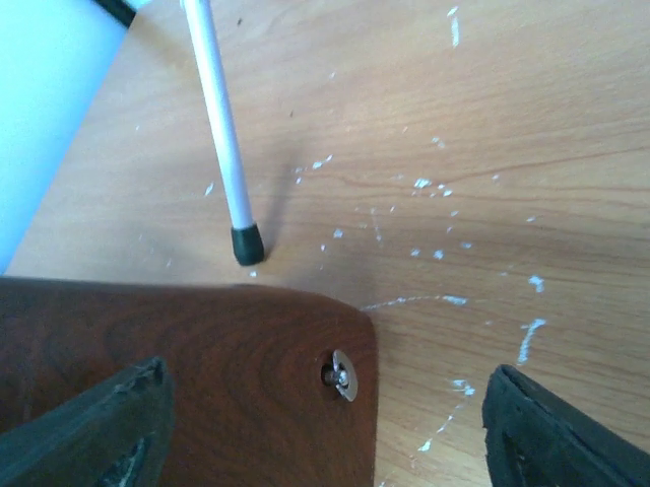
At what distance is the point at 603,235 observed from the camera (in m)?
0.16

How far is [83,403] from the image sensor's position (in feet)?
0.22

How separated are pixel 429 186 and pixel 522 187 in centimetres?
4.6

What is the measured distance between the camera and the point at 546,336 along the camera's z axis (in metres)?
0.15

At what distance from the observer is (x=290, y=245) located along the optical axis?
0.26m

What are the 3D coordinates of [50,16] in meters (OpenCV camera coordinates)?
(-0.454, -0.373, 0.652)

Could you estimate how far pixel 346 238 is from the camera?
23.1 centimetres

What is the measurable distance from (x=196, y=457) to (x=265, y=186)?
0.21 m

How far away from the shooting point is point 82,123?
0.63m

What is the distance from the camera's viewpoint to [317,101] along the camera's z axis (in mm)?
296

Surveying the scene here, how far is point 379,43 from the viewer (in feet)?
0.92

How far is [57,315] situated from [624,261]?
187 mm

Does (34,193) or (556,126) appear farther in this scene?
(34,193)

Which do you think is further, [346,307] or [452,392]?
[346,307]

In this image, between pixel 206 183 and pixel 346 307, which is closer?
pixel 346 307

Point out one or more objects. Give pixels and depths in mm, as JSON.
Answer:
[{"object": "metal winding key", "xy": [342, 376], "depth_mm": 158}]

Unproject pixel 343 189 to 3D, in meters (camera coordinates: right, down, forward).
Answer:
(0.012, -0.032, 0.247)

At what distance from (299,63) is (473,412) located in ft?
0.94
